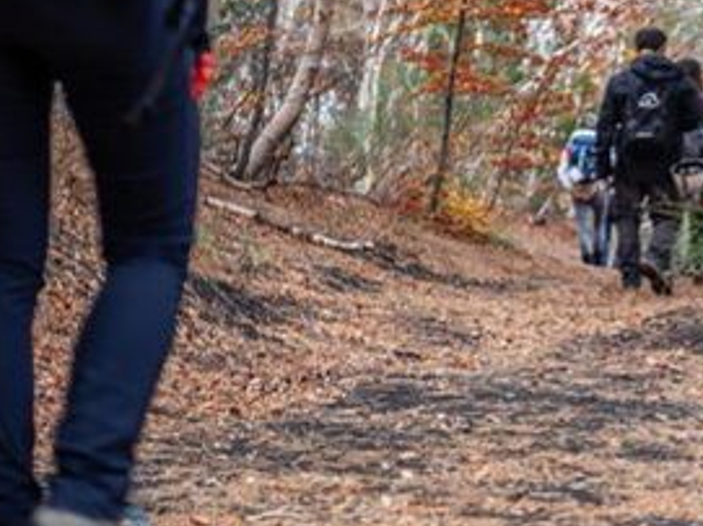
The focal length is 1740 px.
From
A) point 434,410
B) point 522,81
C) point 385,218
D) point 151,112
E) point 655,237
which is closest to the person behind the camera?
point 151,112

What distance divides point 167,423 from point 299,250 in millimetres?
8022

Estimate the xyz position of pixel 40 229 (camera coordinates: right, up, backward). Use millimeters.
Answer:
(-502, 54, -2778)

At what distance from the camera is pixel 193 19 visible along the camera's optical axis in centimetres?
269

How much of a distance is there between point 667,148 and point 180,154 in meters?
9.95

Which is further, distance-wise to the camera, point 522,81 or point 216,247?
point 522,81

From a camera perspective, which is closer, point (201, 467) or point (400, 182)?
point (201, 467)

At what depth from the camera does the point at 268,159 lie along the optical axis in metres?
17.2

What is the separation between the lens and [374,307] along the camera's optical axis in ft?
38.1

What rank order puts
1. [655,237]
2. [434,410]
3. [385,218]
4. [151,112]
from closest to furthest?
[151,112] < [434,410] < [655,237] < [385,218]

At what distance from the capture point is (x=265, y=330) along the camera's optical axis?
8.90 meters

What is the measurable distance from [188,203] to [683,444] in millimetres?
2974

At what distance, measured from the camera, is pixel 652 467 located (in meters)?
4.89

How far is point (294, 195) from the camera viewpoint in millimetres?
17932

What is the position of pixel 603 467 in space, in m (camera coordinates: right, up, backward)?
(0.69, -0.56, -4.88)

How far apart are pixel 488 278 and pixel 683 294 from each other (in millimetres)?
4180

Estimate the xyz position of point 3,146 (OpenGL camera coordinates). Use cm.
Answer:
(-55, 18, -272)

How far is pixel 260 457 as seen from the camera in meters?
5.18

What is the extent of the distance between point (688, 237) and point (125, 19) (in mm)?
9108

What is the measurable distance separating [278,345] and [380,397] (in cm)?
178

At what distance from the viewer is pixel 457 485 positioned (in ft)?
15.0

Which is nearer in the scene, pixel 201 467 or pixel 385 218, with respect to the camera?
pixel 201 467

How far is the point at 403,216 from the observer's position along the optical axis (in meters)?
20.7
